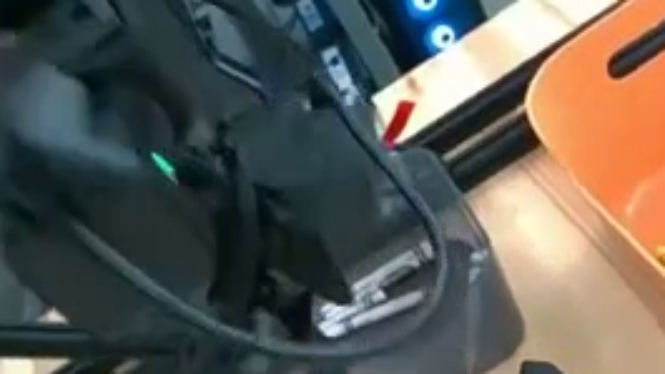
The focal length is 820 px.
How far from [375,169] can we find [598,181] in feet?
0.648

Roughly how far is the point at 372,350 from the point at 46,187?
0.248 m

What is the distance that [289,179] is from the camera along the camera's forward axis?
1.144 ft

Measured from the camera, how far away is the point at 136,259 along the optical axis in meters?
0.277

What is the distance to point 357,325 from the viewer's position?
46.3cm

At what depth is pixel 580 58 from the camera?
1.551 ft

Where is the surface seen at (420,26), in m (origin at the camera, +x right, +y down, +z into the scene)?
(0.221, -0.393, 2.060)

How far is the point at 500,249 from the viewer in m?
0.556

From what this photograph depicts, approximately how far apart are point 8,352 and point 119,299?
1.168ft

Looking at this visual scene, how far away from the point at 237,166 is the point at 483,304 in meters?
0.202

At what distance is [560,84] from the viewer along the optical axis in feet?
1.537

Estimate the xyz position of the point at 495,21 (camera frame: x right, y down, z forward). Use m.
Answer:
(0.149, -0.149, 0.751)

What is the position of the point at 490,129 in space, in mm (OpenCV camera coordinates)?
(121, -43, 623)

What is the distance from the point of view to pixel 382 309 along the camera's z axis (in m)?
0.465

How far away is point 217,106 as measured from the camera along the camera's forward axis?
329 millimetres

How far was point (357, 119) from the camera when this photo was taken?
1.183 ft
